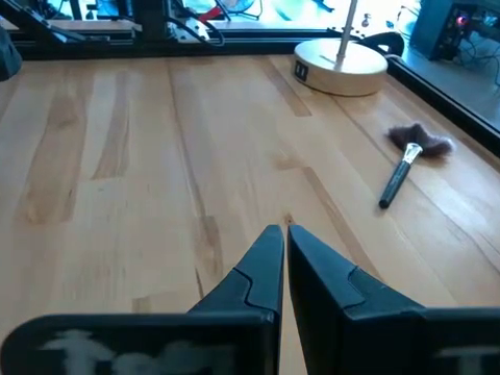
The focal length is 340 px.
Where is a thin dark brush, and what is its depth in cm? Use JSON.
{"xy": [438, 146], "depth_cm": 37.3}
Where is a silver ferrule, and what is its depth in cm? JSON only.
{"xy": [414, 150], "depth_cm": 36.7}
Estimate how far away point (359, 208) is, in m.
0.305
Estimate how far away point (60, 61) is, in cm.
48.0
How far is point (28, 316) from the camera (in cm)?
20.7
